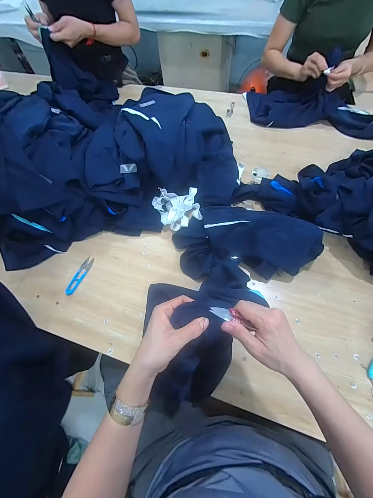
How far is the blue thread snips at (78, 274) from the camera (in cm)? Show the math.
Edge pixels: (92, 258), (67, 295)
Real span: about 13.4 cm
Apparent span = sqrt((92 - 67)^2 + (295 - 258)^2) = 45 px
Focal length: about 210 px
Distance from the camera = focal length * real span / apparent span = 210 * 13.4 / 45 = 62.5 cm
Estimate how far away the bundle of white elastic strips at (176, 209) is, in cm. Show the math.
Edge pixels: (152, 205), (199, 205)
Real span: about 15.1 cm
Apparent span = 199 - 152 = 47 px
Distance from the camera = focal length * real span / apparent span = 210 * 15.1 / 47 = 67.5 cm
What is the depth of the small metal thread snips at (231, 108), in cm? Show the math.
Edge pixels: (232, 101), (228, 118)
Real span: about 7.6 cm
Apparent span = sqrt((232 - 228)^2 + (118 - 101)^2) = 17 px
Distance from the camera = focal length * real span / apparent span = 210 * 7.6 / 17 = 93.9 cm
